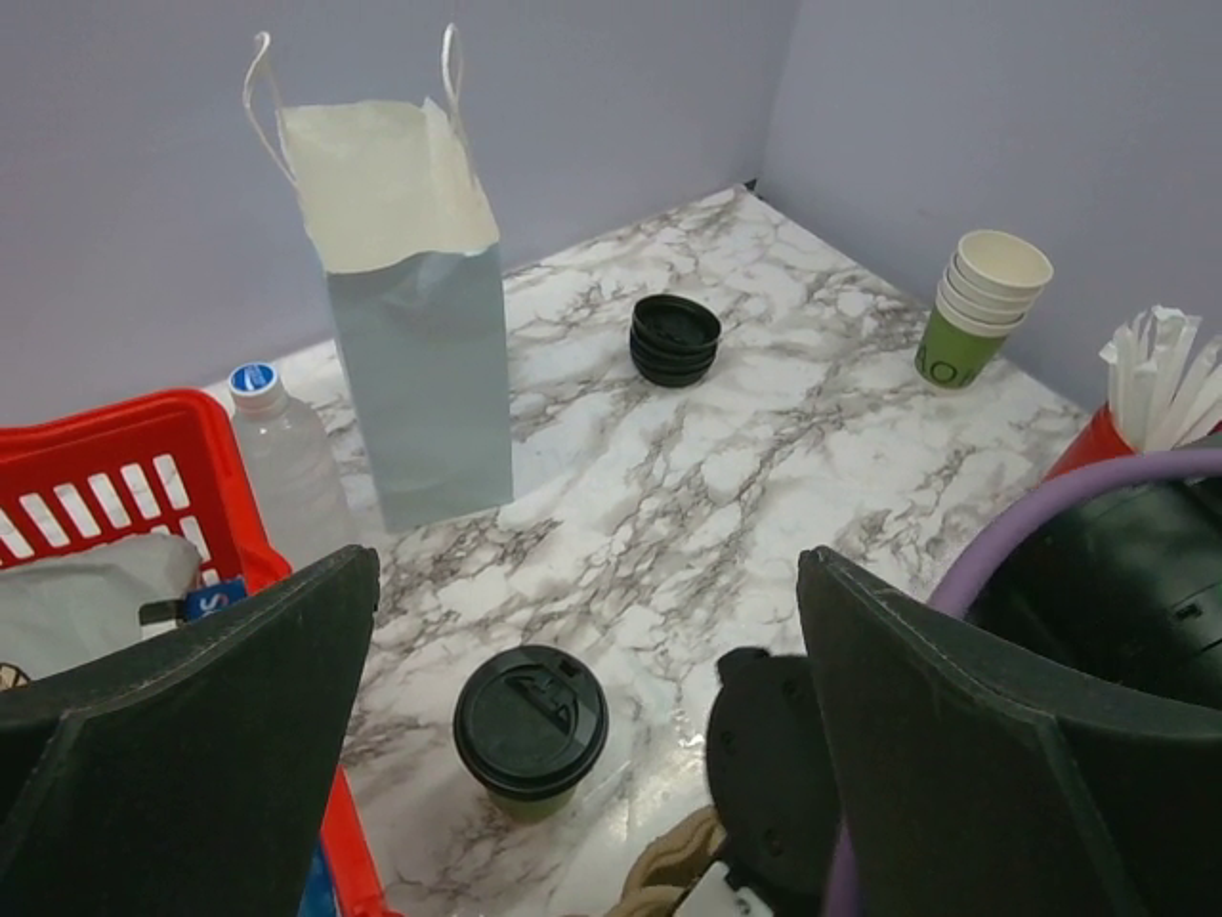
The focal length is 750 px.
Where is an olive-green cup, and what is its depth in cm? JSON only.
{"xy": [957, 348], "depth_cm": 75.9}
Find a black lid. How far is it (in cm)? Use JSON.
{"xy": [531, 705], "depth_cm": 43.4}
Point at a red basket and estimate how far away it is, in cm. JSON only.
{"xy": [149, 463], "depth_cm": 40.8}
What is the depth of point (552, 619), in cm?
60.0
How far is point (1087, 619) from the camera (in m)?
0.202
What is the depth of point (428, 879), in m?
0.475
